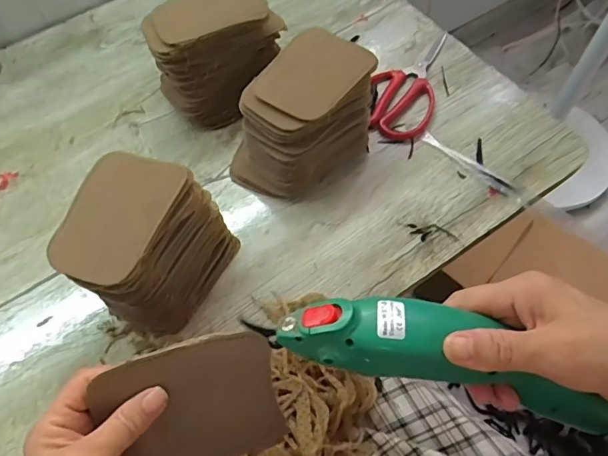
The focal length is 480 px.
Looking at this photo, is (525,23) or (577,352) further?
(525,23)

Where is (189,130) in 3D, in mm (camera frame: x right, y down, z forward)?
(-141, -120, 587)

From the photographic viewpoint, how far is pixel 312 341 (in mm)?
280

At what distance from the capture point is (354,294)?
18.61 inches

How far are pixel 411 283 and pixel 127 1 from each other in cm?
59.8

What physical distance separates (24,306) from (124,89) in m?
0.305

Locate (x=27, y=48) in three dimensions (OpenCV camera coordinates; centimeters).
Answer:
(-39.8, -25.9, 68.1)

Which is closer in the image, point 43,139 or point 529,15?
point 43,139

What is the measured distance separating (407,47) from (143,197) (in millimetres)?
426

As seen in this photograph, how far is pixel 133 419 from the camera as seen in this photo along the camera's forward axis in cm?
28.4

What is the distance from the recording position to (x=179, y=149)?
1.869 feet

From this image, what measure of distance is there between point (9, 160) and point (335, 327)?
496 mm

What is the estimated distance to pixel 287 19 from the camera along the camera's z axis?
26.82 inches

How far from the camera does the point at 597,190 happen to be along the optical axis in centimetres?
111.0

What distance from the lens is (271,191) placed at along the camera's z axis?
52.4 cm

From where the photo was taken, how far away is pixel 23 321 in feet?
1.530

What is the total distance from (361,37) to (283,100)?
0.256 meters

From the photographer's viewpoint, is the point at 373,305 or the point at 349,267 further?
the point at 349,267

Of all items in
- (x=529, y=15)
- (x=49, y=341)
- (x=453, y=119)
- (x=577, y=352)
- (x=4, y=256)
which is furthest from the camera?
(x=529, y=15)

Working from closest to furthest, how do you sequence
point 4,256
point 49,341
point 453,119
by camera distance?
1. point 49,341
2. point 4,256
3. point 453,119

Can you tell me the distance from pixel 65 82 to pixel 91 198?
0.323 m

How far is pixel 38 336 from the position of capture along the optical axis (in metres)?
0.456

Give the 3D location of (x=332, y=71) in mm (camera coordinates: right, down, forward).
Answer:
(28, -155, 480)
